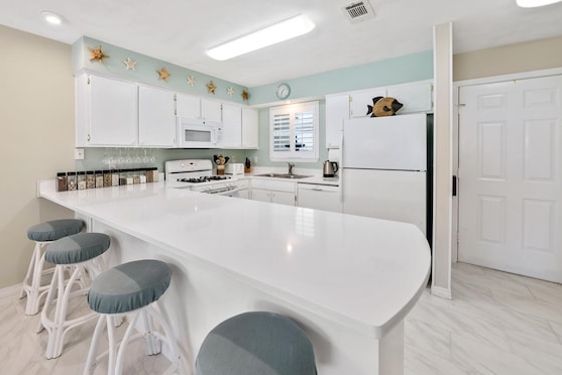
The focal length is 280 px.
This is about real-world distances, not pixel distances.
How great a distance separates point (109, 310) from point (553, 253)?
3.93 m

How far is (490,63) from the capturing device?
3197 millimetres

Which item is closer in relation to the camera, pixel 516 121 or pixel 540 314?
pixel 540 314

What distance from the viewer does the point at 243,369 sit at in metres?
0.78

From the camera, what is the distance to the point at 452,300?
8.44 ft

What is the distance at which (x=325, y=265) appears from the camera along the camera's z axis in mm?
899

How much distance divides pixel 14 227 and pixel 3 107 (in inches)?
43.0

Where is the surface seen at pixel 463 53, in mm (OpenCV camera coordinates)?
(2016, -1478, 3317)

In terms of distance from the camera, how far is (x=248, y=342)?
874 millimetres

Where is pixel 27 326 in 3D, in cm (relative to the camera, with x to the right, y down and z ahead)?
(-194, 106, 201)

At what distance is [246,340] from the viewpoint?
0.88 m

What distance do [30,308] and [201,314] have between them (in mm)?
1837

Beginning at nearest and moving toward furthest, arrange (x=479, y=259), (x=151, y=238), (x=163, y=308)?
(x=151, y=238), (x=163, y=308), (x=479, y=259)

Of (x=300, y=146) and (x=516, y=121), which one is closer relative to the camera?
(x=516, y=121)

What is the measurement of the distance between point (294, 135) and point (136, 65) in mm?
2331

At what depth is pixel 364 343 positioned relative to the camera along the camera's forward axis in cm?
85

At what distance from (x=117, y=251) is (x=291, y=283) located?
1.82 m

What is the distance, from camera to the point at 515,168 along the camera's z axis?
125 inches

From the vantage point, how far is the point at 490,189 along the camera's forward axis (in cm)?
329

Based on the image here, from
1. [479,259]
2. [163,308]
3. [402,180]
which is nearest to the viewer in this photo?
[163,308]

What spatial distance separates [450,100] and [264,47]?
1801 mm

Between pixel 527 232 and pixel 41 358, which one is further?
pixel 527 232

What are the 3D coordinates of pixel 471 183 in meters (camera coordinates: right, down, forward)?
(2.18, -0.03, 3.39)
